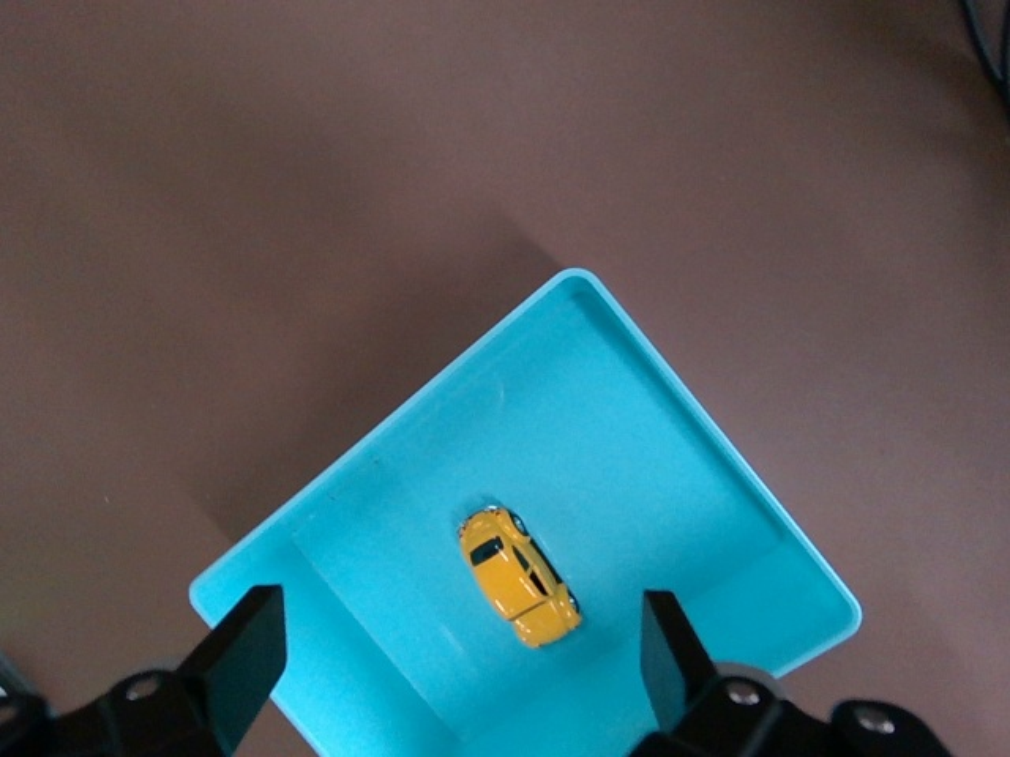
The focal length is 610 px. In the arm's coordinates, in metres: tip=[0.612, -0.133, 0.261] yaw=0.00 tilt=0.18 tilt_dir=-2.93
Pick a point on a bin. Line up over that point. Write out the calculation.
Bin: pixel (663, 475)
Spot straight below the gripper: (556, 408)
Gap right in the image ≈ 0.074 m
Gap up in the image ≈ -0.045 m
Image right, in the arm's axes = (cos(yaw), sin(yaw)) = (cos(0.00), sin(0.00)) = (1.000, 0.000)
Image up, in the arm's axes = (-sin(yaw), cos(yaw)) = (0.000, 1.000)
Move = gap right × image right + gap up × image up = 0.074 × (1.000, 0.000) + (-0.045) × (0.000, 1.000) = (0.074, -0.045) m
Goal = tip + move = (0.612, -0.133) + (0.074, -0.045) = (0.686, -0.178) m
Distance to move = √(0.074² + (-0.045)²) = 0.087 m
Lined up already (within 0.02 m)? 0.087 ≥ 0.02, so no
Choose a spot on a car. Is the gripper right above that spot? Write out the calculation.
Car: pixel (519, 576)
Spot straight below the gripper: (556, 408)
Gap right in the image ≈ -0.021 m
Gap up in the image ≈ -0.108 m
Image right, in the arm's axes = (cos(yaw), sin(yaw)) = (cos(0.00), sin(0.00)) = (1.000, 0.000)
Image up, in the arm's axes = (-sin(yaw), cos(yaw)) = (0.000, 1.000)
Move = gap right × image right + gap up × image up = -0.021 × (1.000, 0.000) + (-0.108) × (0.000, 1.000) = (-0.021, -0.108) m
Goal = tip + move = (0.612, -0.133) + (-0.021, -0.108) = (0.591, -0.241) m
Distance to move = √((-0.021)² + (-0.108)²) = 0.110 m
Lined up (within 0.02 m)? 0.110 ≥ 0.02, so no
